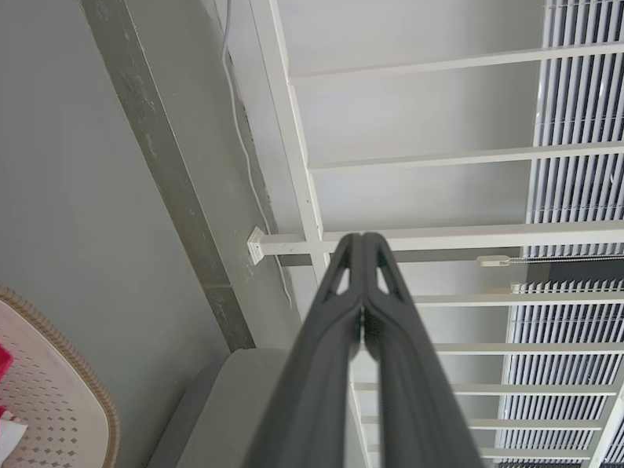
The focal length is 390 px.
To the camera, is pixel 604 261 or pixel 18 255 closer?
pixel 18 255

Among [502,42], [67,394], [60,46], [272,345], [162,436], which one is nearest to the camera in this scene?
[67,394]

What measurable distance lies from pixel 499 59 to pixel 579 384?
40.28 inches

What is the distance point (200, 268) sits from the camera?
86.4cm

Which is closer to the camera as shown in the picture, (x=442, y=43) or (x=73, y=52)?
(x=73, y=52)

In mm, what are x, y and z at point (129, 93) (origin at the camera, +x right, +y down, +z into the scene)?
(-307, -237, 665)

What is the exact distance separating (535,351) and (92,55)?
1.228m

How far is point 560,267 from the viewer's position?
952 mm

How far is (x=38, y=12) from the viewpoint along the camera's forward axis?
1.744 ft

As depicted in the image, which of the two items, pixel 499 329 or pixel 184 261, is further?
pixel 499 329

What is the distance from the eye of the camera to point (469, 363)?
48.01 inches

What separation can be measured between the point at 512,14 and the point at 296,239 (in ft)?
2.357

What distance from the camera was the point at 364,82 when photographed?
94.3cm

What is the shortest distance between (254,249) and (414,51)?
61.6 centimetres

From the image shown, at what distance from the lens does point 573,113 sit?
0.739 metres

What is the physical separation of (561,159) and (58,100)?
0.949 meters

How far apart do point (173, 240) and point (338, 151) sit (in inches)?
19.93

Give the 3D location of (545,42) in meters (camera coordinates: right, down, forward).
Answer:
(0.462, -0.382, 0.705)

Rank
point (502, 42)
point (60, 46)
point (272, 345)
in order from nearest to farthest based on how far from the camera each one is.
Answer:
point (60, 46) → point (502, 42) → point (272, 345)

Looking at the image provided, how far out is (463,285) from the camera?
1144 millimetres

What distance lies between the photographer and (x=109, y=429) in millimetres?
456

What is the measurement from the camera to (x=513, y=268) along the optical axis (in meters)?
0.989

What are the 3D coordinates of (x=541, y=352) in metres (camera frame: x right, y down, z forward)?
(0.648, 0.338, 1.033)
